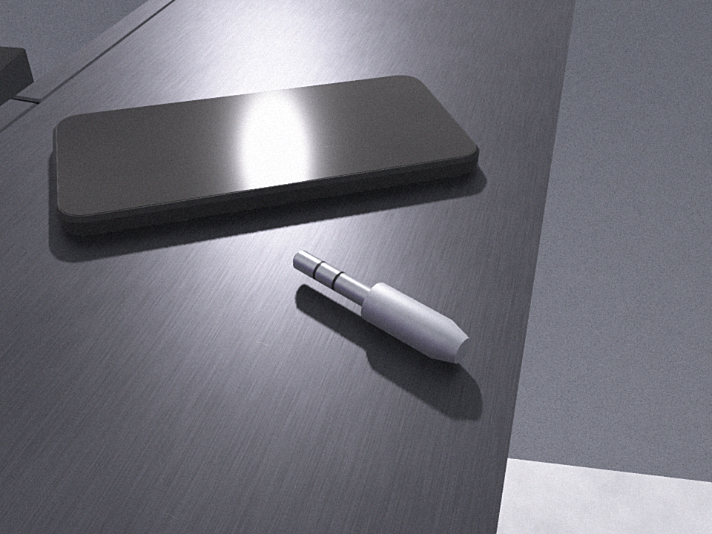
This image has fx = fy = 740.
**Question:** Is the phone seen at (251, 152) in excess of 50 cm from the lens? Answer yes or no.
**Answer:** No.

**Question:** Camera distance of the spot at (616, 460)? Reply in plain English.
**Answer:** 184.1 cm, roughly.

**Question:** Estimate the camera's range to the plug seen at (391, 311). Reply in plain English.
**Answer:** Roughly 20.5 cm.

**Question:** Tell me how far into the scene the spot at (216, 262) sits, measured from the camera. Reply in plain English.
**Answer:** 23.6 cm, roughly.

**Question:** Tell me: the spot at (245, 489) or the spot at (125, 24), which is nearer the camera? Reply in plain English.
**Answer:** The spot at (245, 489) is the nearer one.

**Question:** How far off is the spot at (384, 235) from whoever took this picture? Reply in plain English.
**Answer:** That's 24.9 cm.

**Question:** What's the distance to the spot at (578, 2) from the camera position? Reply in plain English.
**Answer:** 428.0 cm, roughly.

